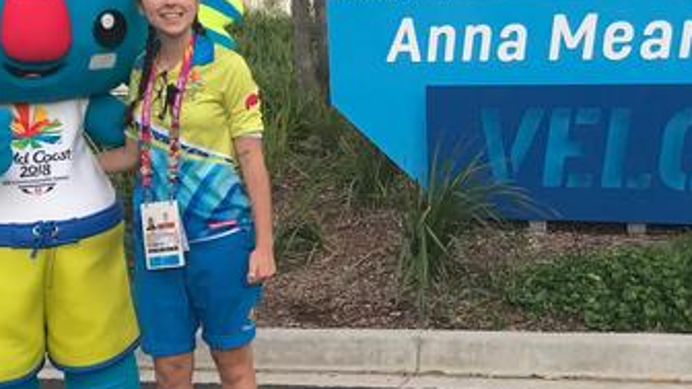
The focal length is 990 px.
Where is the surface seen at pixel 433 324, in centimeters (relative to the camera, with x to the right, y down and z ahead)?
(42, 62, 479)

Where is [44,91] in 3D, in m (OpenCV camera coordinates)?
(-0.87, -0.30, 2.99)

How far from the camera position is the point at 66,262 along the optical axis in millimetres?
3016

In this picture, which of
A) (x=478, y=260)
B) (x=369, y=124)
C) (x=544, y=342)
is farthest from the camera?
(x=369, y=124)

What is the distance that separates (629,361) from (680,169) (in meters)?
1.72

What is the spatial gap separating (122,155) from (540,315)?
237cm

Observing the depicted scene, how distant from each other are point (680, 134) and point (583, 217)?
760 millimetres

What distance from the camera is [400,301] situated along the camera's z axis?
5008mm

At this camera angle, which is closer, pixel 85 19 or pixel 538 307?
pixel 85 19

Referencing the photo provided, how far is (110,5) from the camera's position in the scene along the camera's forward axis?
2.98 meters

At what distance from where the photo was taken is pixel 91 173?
3.13 meters

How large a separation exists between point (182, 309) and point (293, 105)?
4892 millimetres

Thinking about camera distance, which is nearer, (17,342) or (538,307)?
(17,342)

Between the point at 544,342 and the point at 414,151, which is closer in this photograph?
the point at 544,342

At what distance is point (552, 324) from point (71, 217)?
8.18 feet

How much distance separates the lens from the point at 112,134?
3239 millimetres

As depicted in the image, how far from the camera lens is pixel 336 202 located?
640 centimetres

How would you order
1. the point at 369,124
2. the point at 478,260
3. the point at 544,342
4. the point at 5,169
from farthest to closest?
the point at 369,124
the point at 478,260
the point at 544,342
the point at 5,169

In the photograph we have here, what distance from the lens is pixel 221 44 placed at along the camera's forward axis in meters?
3.39

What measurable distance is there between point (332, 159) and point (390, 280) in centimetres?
179

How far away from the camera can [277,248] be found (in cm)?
572

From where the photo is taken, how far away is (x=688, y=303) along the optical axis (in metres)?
4.56

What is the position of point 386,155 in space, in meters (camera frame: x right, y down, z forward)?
(0.26, -0.25, 6.33)
